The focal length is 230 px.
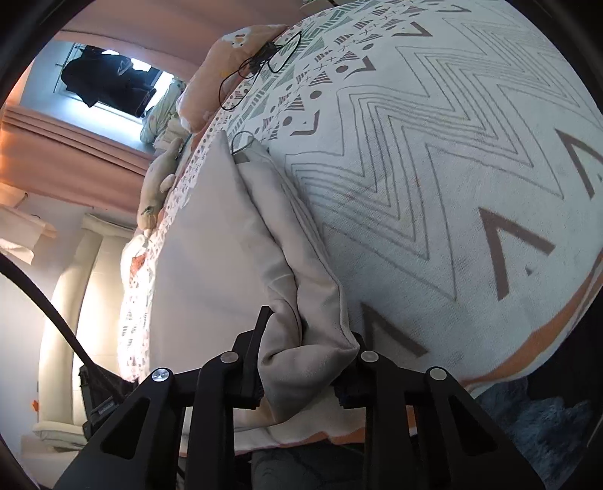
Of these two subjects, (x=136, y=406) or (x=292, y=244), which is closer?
(x=136, y=406)

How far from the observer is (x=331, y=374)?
0.078 meters

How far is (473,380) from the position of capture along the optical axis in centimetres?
7.6

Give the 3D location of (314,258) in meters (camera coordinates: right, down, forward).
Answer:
(0.009, 0.003, 0.127)

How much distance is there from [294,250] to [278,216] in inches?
1.22

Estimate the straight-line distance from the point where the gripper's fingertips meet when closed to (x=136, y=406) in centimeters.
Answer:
9.5

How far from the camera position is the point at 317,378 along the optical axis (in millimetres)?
78

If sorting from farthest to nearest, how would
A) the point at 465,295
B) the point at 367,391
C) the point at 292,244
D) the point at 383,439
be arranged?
the point at 292,244, the point at 465,295, the point at 367,391, the point at 383,439

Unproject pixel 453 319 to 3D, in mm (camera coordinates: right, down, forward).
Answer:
(78, 33, 97)

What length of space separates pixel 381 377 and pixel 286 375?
3.4 centimetres

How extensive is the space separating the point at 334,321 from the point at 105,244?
1.860 m

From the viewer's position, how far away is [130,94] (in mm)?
1245

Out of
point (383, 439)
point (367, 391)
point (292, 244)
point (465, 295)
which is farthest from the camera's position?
point (292, 244)

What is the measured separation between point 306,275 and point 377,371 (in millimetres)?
63

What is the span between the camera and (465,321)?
9.1 cm

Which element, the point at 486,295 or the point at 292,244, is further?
the point at 292,244

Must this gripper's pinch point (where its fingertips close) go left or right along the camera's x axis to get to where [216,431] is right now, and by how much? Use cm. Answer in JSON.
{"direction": "left", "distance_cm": 2.3}

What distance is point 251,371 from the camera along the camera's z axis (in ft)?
0.252

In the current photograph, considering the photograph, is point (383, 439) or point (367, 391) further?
point (367, 391)

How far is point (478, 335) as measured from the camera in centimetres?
8.4

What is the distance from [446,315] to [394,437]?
0.077 meters

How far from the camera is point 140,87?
125.1 centimetres

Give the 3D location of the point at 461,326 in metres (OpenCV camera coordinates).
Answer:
(0.080, 0.036, 0.093)

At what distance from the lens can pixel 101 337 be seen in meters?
0.884

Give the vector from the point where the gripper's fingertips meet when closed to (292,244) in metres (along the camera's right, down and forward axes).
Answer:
(-0.004, -0.041, 0.006)
